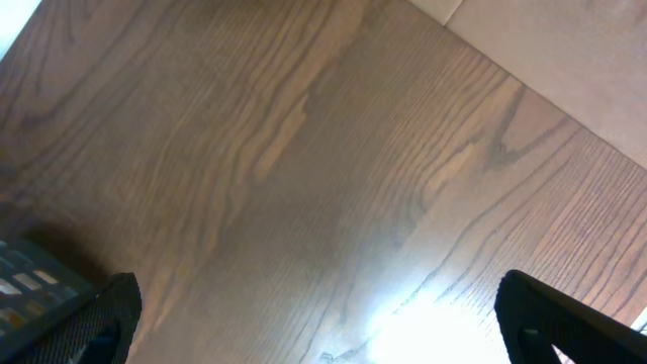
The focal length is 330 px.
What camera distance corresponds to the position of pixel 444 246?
15.35 inches

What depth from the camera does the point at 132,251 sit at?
40.2 centimetres

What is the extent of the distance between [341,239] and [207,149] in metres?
0.194

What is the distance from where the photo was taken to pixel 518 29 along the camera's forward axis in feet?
1.029

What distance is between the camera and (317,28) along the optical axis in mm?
388

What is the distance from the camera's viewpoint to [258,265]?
397 millimetres

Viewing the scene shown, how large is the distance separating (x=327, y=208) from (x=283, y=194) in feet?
0.179

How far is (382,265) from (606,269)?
26.4 centimetres

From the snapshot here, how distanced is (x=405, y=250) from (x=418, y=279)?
38mm

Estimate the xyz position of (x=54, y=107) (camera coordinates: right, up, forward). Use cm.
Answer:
(-33.0, 9.0, 40.2)

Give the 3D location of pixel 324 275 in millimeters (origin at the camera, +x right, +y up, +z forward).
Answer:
(4, -114, 395)

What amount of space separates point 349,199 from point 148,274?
0.867 ft

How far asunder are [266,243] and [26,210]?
0.998ft

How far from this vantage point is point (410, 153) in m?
0.388

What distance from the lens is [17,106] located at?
40.3 cm

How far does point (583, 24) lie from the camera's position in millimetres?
264

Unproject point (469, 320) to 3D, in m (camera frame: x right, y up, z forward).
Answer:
(0.179, -0.167, 0.391)

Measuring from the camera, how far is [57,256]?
15.98 inches
